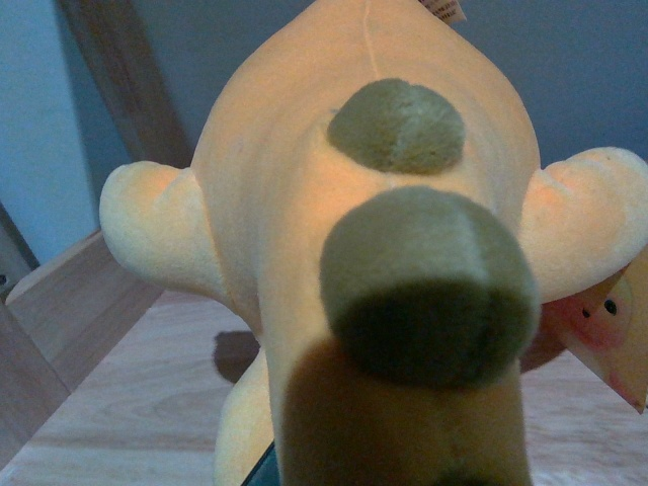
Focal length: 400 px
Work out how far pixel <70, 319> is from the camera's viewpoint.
10.1 inches
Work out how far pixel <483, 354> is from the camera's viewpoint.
1.9 inches
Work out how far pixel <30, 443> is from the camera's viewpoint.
9.0 inches
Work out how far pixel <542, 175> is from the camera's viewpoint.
4.8 inches
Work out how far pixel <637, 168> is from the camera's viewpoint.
4.8 inches
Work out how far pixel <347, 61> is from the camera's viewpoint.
3.9 inches
